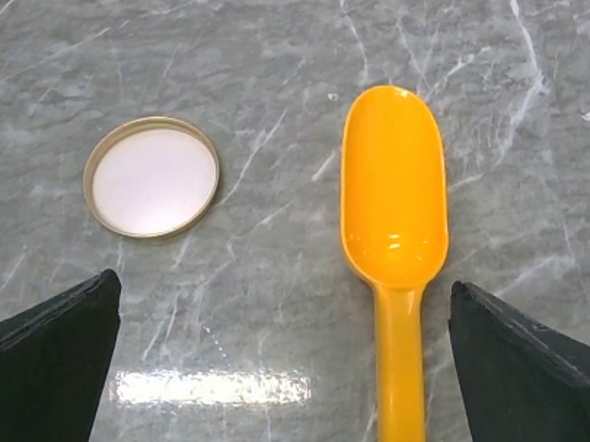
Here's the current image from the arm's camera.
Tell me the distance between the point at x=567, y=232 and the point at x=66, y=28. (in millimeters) 378 mm.
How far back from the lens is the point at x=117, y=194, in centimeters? 36.5 cm.
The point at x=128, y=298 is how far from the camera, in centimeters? 34.0 cm.
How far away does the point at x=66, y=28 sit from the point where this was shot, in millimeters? 425 mm.
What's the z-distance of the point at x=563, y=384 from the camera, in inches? 3.3 in.
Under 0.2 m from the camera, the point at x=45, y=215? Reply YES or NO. NO.
